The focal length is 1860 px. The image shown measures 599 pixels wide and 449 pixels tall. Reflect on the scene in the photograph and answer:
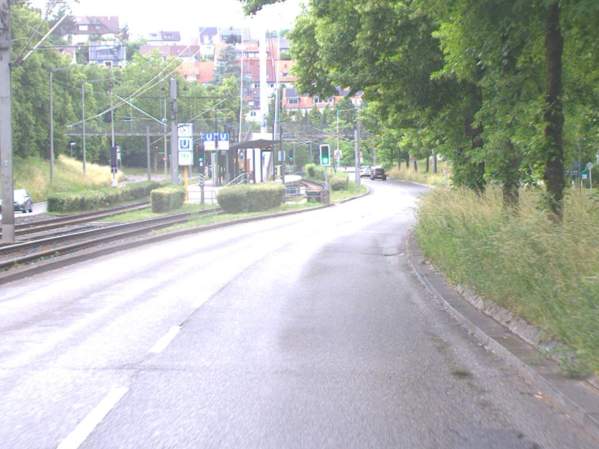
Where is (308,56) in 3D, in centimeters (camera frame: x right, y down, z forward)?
(27, -483, 5371)

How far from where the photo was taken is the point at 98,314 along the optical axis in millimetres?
22191

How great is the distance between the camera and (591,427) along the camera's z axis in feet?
39.8

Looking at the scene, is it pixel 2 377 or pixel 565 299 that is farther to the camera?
pixel 565 299

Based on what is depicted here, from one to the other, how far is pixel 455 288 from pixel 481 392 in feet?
42.6

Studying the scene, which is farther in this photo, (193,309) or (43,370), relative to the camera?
(193,309)

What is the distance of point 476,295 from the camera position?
2529 cm

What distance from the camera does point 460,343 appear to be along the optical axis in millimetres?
18880

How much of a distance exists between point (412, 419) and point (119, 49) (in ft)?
133

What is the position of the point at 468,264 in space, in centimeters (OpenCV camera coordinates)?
(260, 60, 2855)

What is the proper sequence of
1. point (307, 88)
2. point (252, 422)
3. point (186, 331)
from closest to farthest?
point (252, 422) → point (186, 331) → point (307, 88)

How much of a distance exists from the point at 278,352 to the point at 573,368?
11.9ft

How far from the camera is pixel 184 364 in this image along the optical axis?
1624 cm

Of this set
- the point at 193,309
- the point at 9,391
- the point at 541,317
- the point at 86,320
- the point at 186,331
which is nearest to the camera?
the point at 9,391

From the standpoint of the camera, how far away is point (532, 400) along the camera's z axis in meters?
14.1

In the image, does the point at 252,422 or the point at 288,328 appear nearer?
the point at 252,422

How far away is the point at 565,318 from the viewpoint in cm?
1670

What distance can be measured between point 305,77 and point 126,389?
133ft

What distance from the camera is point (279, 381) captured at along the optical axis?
14.8 metres

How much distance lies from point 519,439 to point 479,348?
645cm

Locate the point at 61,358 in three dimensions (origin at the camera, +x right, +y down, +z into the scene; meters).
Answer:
(-2.16, 1.20, 16.93)

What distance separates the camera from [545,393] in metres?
14.4

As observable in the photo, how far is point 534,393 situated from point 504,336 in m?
4.35
